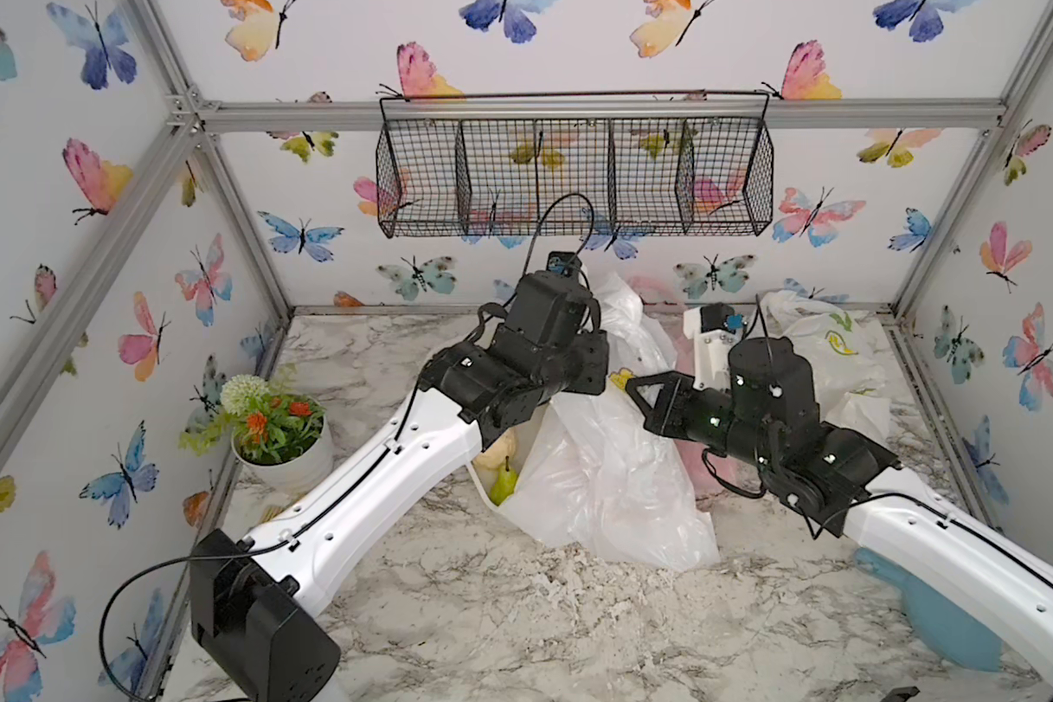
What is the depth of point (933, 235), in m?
1.131
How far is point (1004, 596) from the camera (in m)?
0.453
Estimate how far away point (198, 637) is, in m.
0.473
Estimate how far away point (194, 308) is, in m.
1.012
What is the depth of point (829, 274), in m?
1.208
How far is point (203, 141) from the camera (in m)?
0.959
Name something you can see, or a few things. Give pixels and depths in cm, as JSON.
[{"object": "potted flower plant", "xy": [279, 441], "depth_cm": 85.4}]
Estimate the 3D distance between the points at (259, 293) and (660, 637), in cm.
90.3
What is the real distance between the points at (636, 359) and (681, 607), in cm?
36.7
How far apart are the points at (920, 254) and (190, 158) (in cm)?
121.5
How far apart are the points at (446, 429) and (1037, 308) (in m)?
0.877
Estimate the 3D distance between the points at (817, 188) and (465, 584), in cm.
84.0
